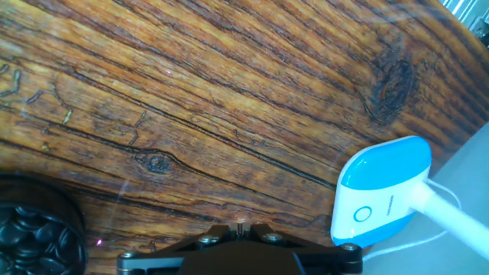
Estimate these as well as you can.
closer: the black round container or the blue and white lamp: The black round container
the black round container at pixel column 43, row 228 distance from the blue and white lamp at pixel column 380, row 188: 38.5 cm
